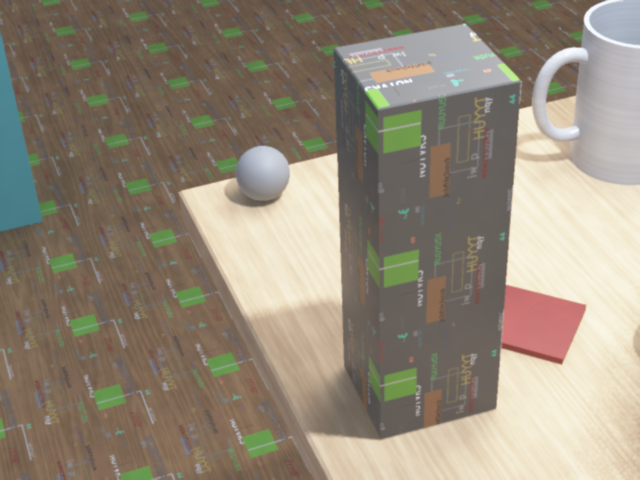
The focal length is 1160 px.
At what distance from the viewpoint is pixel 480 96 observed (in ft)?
1.775

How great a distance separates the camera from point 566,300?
74.1cm

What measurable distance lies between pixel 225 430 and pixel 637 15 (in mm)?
1021

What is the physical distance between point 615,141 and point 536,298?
15.8cm

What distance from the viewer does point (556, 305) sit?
2.421 feet

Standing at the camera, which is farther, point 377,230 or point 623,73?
point 623,73

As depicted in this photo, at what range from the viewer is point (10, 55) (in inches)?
105.14

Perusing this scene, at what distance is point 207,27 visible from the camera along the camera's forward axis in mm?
2749

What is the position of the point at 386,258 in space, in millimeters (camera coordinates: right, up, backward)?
(33, -9, -580)

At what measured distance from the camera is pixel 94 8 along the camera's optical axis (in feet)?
9.369

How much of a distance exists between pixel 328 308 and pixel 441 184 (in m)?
0.208

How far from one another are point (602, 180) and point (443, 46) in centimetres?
32.3

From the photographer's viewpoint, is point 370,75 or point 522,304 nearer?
point 370,75

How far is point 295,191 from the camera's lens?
86.0 cm

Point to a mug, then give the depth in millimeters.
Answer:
[601,95], 820 millimeters

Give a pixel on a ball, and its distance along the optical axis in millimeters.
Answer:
[262, 173], 825 millimeters

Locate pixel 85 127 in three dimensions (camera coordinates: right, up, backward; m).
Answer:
(-0.486, 0.233, -2.399)

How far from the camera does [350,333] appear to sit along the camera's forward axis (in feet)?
2.204
